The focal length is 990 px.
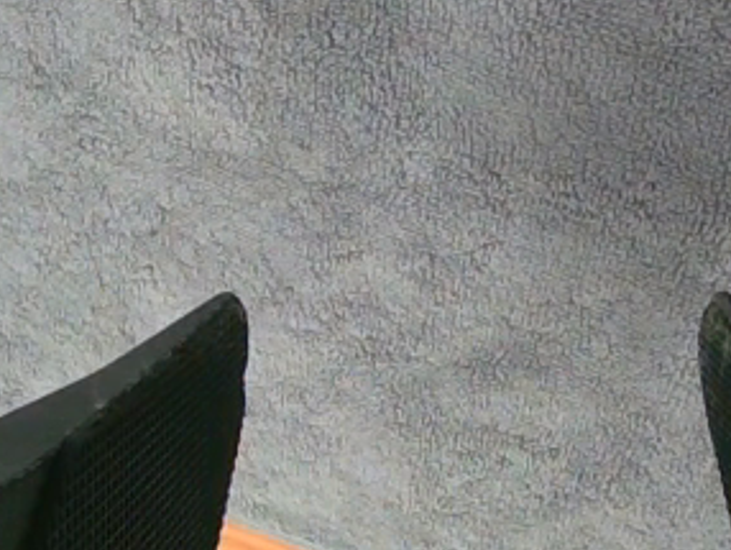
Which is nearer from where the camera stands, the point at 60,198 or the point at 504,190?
the point at 504,190

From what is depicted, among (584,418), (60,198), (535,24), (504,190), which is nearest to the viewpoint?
(535,24)

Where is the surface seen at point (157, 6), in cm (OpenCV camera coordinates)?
(-3.9, -5.1, 19.0)

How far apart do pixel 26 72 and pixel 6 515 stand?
15.5 centimetres

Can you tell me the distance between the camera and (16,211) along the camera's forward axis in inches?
9.49

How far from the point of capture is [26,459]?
0.091 m

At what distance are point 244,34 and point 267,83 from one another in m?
0.010

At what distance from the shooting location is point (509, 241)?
0.187m

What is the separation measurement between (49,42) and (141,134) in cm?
2.6

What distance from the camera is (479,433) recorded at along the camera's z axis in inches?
8.57

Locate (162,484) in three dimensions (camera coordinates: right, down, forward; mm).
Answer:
(-22, 23, 115)

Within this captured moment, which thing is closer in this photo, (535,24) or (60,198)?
(535,24)

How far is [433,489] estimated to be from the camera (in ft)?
0.768

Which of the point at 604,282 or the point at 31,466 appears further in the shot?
the point at 604,282

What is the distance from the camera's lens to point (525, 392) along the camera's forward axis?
20.6 cm

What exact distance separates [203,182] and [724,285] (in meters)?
0.107

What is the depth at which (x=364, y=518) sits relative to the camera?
0.251 metres

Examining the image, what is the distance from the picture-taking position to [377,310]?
211mm

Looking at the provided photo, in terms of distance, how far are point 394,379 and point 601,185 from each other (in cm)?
7.0

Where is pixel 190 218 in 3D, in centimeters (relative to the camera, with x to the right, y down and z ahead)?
(-3.7, -1.2, 21.8)

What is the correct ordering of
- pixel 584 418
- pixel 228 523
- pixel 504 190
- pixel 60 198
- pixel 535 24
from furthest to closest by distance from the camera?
1. pixel 228 523
2. pixel 60 198
3. pixel 584 418
4. pixel 504 190
5. pixel 535 24

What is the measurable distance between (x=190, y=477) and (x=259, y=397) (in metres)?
0.118

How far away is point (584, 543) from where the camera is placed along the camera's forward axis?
22.2cm
